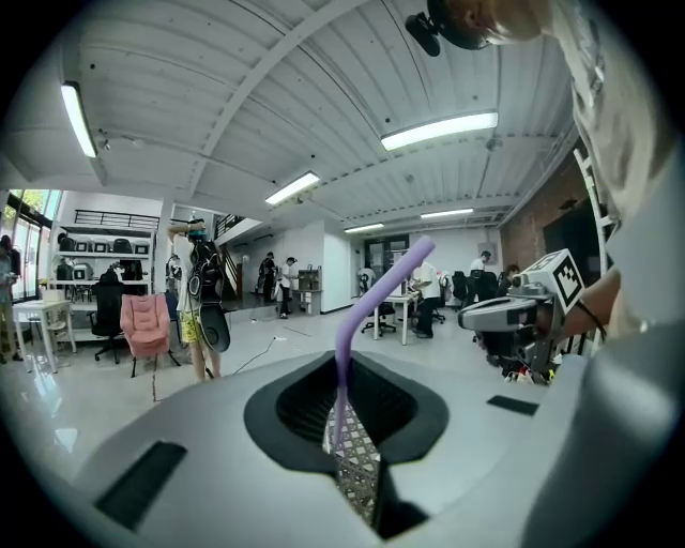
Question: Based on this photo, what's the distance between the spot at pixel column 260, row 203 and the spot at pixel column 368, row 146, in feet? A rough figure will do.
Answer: ~9 feet

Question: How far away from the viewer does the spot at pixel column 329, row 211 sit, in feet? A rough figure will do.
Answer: ~13 feet

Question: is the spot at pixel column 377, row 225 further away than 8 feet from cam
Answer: yep

